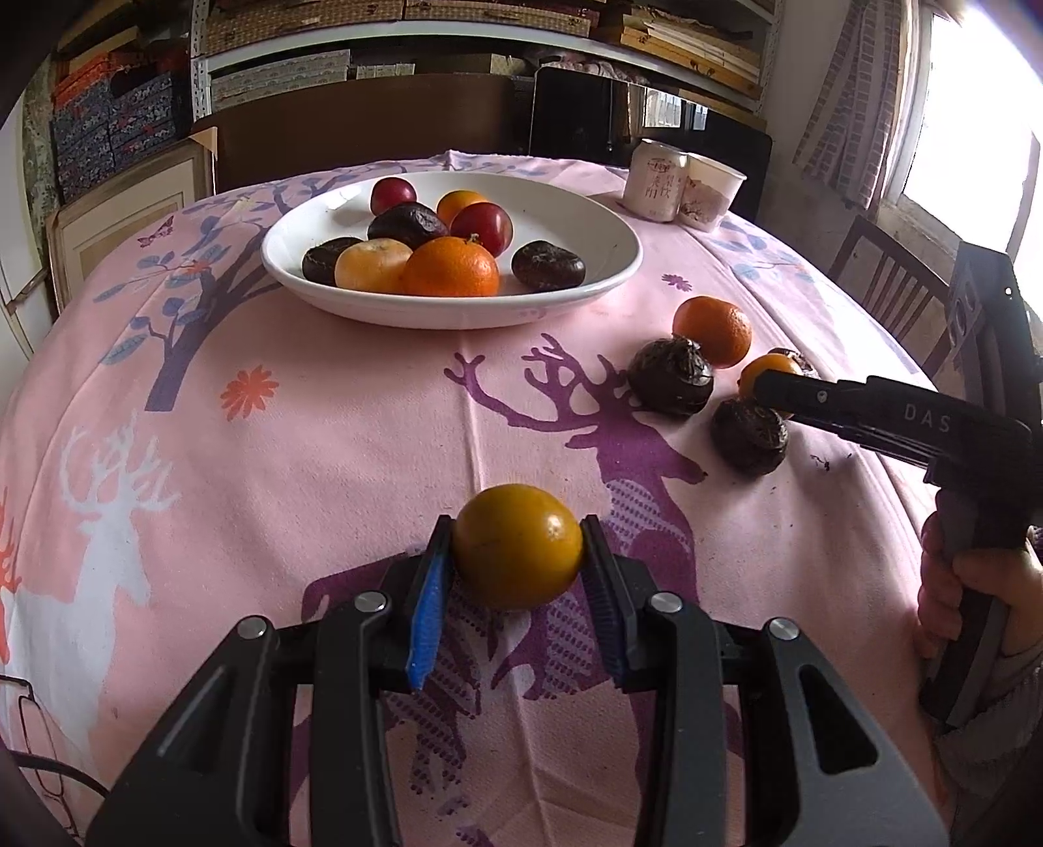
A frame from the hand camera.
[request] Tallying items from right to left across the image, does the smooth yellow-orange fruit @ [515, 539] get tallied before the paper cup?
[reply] no
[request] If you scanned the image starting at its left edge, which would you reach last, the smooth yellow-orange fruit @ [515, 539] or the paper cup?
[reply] the paper cup
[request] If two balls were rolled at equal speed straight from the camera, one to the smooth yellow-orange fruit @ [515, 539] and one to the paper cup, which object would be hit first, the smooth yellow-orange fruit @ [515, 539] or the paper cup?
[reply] the smooth yellow-orange fruit
